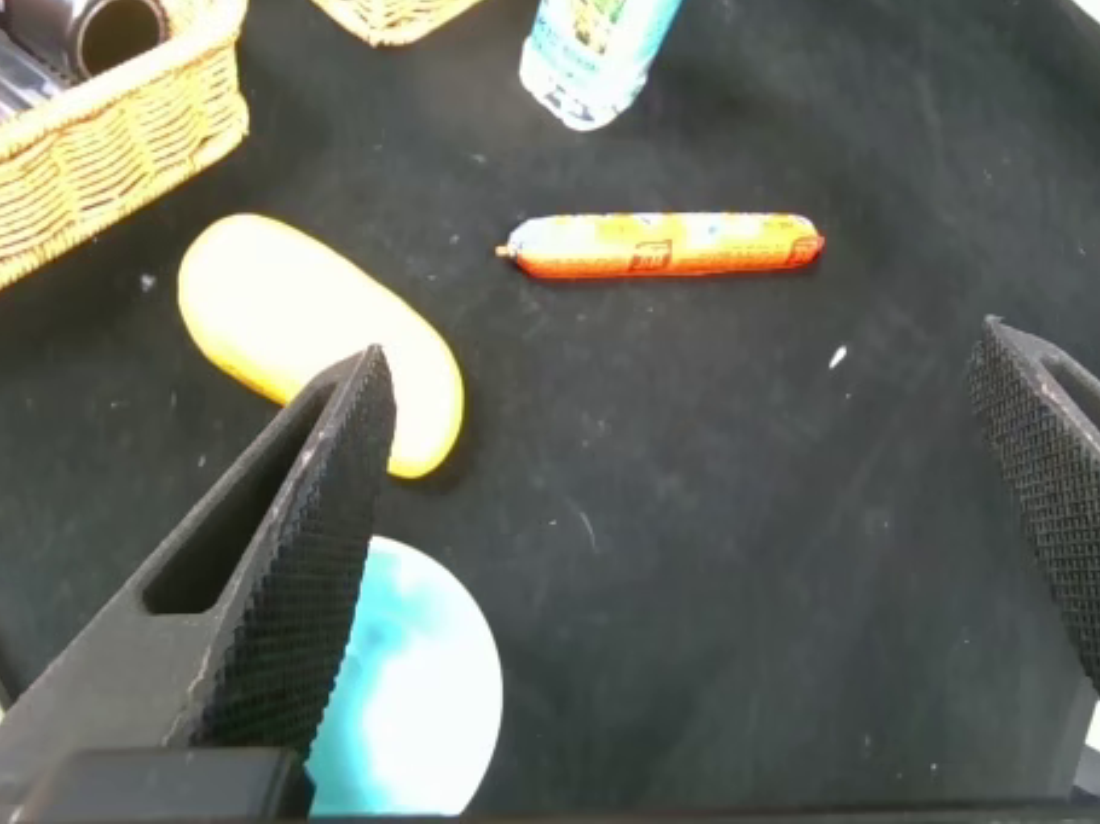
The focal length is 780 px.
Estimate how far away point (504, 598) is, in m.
0.296
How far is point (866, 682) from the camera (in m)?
0.332
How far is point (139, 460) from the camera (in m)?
0.274
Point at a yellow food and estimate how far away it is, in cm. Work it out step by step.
Location: (286, 308)
Opposite edges: (187, 252), (460, 426)
Apparent span = sqrt((460 - 187)^2 + (426 - 252)^2) = 324 px
Actual span: about 11.4 cm
Depth = focal length * actual span / apparent span = 780 * 11.4 / 324 = 27.4 cm
